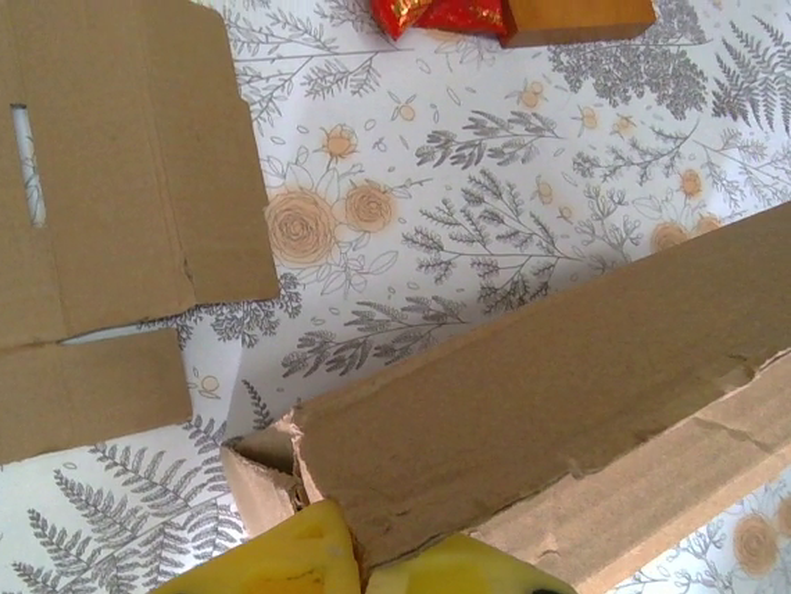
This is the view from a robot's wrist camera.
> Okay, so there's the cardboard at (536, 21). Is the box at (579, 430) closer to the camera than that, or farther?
closer
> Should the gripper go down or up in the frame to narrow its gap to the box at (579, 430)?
up
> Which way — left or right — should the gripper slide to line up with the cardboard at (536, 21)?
right
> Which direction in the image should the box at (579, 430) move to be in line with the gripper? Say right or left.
left
